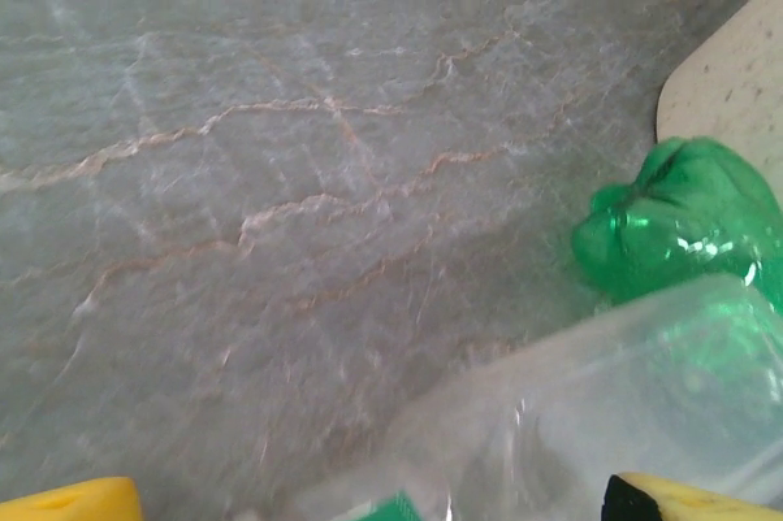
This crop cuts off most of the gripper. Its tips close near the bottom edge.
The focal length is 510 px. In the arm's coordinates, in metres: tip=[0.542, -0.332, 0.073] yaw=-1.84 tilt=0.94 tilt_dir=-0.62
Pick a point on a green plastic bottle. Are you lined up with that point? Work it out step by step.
Green plastic bottle: pixel (697, 213)
Where the gripper would land if it went straight down: (343, 505)
Gap right in the image: about 0.114 m
Gap up in the image: about 0.088 m
Image right, in the arm's axes = (cos(yaw), sin(yaw)) = (cos(-1.84), sin(-1.84)) = (-0.266, -0.964)
Image up, in the arm's axes = (-sin(yaw), cos(yaw)) = (0.964, -0.266)
Move = gap right * image right + gap up * image up = 0.114 * (-0.266, -0.964) + 0.088 * (0.964, -0.266) = (0.055, -0.133) m
Target = tip + move = (0.542, -0.332) + (0.055, -0.133) = (0.597, -0.465) m
Distance to move = sqrt(0.055^2 + (-0.133)^2) = 0.144 m
Lined up (within 0.02 m)? 0.144 >= 0.02, so no
